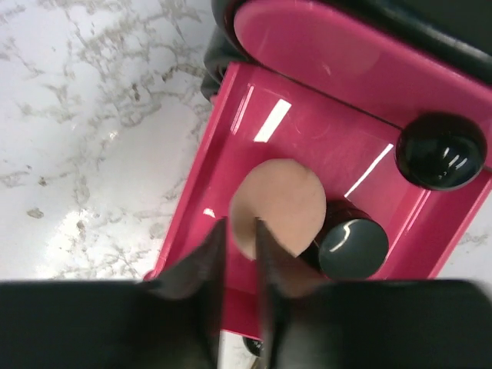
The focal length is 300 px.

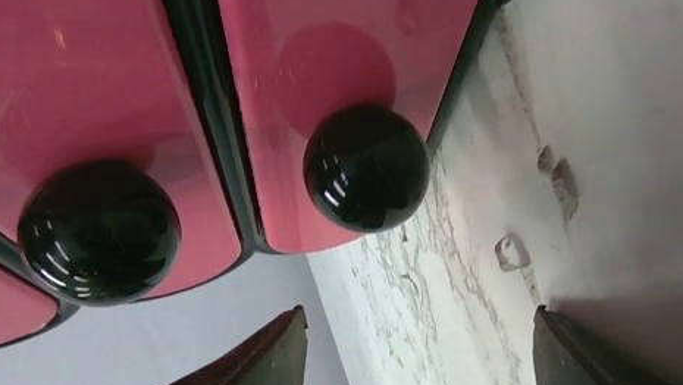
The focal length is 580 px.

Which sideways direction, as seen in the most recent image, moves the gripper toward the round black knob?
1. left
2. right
1
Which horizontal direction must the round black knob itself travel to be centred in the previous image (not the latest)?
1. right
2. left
2
